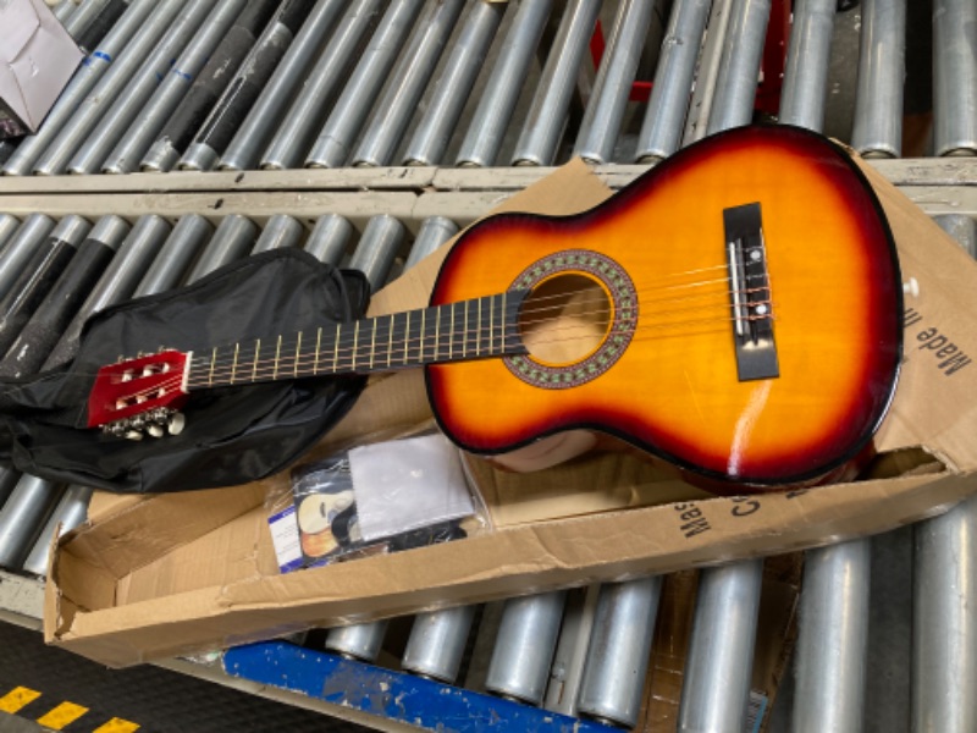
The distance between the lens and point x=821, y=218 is 43.9 inches.
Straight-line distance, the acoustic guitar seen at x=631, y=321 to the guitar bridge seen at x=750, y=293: 5.1 inches.
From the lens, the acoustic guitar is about 45.8 inches away.
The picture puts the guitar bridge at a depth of 43.5 inches.
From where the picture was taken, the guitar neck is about 51.4 inches away.
